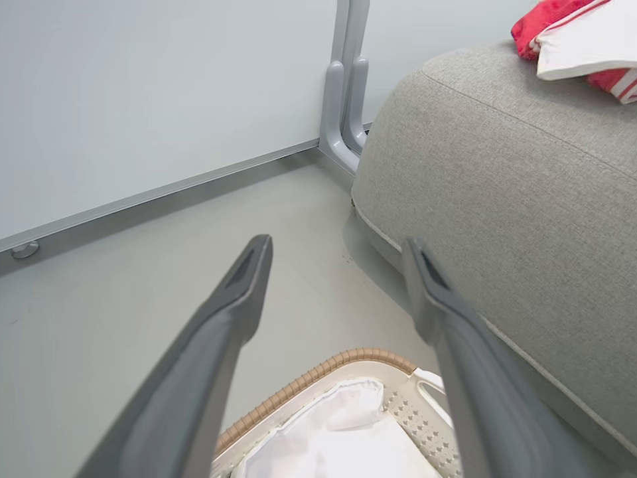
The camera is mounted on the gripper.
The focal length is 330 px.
[INFO] closer to camera (the grey post at pixel [343, 99] vs the spot at pixel [620, 68]): The spot at pixel [620, 68].
[INFO] far object the spot at pixel [358, 243] vs the spot at pixel [588, 149]: The spot at pixel [358, 243].
[INFO] deeper of the spot at pixel [20, 312] and the spot at pixel [395, 402]: The spot at pixel [20, 312].
[INFO] the spot at pixel [434, 437]/the spot at pixel [144, 364] closer to camera: The spot at pixel [434, 437].
[INFO] the spot at pixel [588, 149] to the grey post at pixel [343, 99] dist: 51.1 centimetres.
[INFO] the spot at pixel [395, 402] ↔ the spot at pixel [434, 437] distance: 5.3 centimetres.
[INFO] real distance the spot at pixel [144, 364] to the spot at pixel [20, 312]: 21.6 centimetres.
